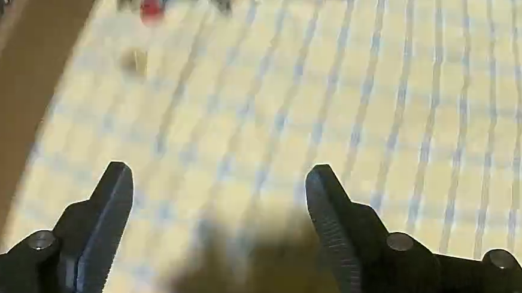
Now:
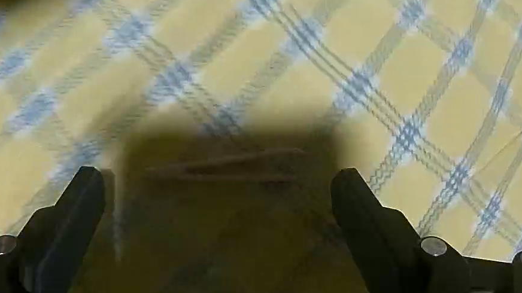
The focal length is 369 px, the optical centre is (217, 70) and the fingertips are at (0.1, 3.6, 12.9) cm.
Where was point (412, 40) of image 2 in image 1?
[227, 186]
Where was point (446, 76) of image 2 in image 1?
[255, 197]
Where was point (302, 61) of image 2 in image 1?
[168, 226]
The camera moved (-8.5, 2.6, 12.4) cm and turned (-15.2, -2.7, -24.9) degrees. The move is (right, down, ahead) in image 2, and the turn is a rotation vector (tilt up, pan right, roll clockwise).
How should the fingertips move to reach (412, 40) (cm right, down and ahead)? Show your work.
Match in image 1: (227, 186)
Lens distortion: too large to triangulate
Depth ≈ 14.1 cm
Right of the camera ≈ 8.3 cm
Down from the camera ≈ -1.3 cm
From the fingertips = (right, down, depth) − fingertips = (8.3, -1.3, 14.1) − (0.1, 3.6, 12.9) = (8.2, -4.9, 1.2) cm
Would the fingertips close on that exact spot? no
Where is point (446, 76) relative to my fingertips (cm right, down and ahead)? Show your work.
Match in image 1: (255, 197)
Lens distortion: too large to triangulate
Depth ≈ 13.5 cm
Right of the camera ≈ 9.7 cm
Down from the camera ≈ 0.3 cm
From the fingertips = (right, down, depth) − fingertips = (9.7, 0.3, 13.5) − (0.1, 3.6, 12.9) = (9.6, -3.3, 0.6) cm
Would the fingertips close on that exact spot? no
